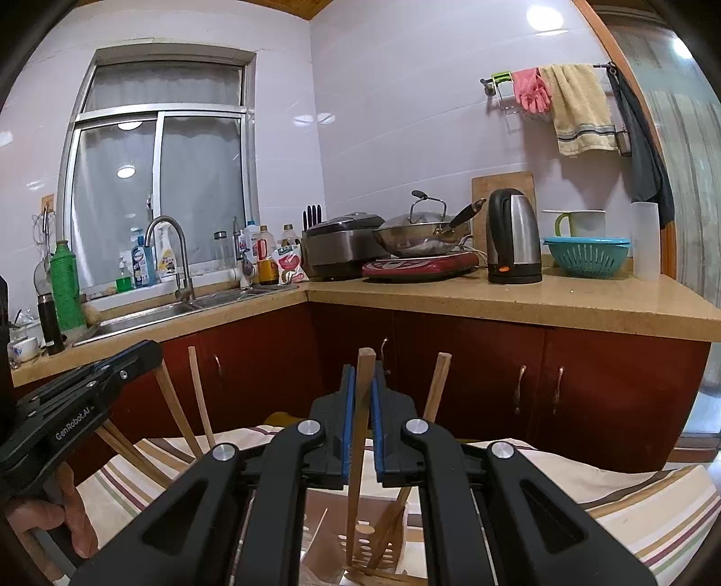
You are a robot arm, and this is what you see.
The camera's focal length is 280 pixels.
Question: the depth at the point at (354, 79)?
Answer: From where the picture was taken, the point at (354, 79) is about 1.21 meters away.

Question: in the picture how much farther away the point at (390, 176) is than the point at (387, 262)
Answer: The front-to-back separation from the point at (387, 262) back to the point at (390, 176) is 0.39 meters.

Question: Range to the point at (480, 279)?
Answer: The camera sees the point at (480, 279) at a depth of 0.70 meters.

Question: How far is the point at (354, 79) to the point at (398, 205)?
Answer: In the real scene, the point at (354, 79) and the point at (398, 205) are separated by 0.86 meters, point to point.

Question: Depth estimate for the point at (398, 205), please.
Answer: The range from the camera to the point at (398, 205) is 1.24 meters.

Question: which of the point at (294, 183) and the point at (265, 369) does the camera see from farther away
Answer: For the point at (294, 183) versus the point at (265, 369), the deeper object is the point at (294, 183).

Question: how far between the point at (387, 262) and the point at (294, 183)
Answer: A string stretched from the point at (387, 262) to the point at (294, 183) would measure 0.96 meters.

